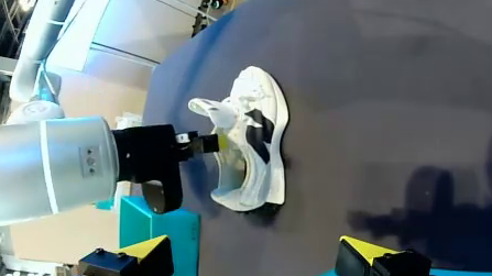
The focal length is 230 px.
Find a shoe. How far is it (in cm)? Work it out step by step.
Location: (251, 119)
Edges: (232, 86), (262, 204)
Size in the image = sqrt((262 - 232)**2 + (204 - 86)**2) = 122 px
Physical size ~ 22.0 cm
Distance = focal length * physical size / size in the image = 230 * 22.0 / 122 = 41.5 cm
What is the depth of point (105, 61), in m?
1.800
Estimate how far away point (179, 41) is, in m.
2.359
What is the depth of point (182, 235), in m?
0.551
